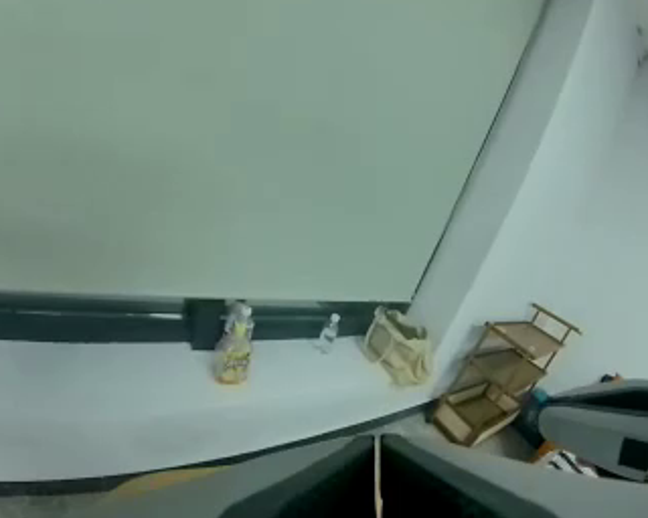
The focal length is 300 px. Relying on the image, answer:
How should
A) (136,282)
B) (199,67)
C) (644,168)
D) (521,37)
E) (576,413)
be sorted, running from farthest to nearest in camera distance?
(644,168), (521,37), (136,282), (199,67), (576,413)

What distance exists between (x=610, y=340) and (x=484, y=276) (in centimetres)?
114.6

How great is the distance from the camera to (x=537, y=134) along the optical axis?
1011 mm

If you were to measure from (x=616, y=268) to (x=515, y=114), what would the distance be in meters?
1.242

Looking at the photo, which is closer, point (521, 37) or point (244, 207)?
point (244, 207)

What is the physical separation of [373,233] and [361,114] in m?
0.406

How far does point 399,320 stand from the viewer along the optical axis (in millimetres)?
1285

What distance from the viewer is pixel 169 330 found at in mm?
989

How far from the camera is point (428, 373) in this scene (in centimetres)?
116.1

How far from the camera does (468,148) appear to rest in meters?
1.131

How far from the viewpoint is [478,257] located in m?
1.166

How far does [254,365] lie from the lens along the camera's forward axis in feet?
3.309

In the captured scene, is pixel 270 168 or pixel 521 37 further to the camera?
pixel 521 37

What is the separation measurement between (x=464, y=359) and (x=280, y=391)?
1.062 meters

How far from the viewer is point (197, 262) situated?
32.09 inches

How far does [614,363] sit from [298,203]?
2036 mm

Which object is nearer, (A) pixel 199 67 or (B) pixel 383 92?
(A) pixel 199 67

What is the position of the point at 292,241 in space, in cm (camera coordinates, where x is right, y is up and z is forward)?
(-9.5, 5.2, 93.5)

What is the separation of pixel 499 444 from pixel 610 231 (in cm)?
153.3

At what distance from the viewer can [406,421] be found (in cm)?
145.8

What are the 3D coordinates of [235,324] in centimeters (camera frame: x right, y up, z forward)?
(-25.5, -18.4, 86.4)

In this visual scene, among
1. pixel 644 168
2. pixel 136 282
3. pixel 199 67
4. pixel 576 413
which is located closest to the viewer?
pixel 576 413

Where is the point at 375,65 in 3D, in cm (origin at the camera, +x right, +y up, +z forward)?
(13.2, 56.3, 81.2)
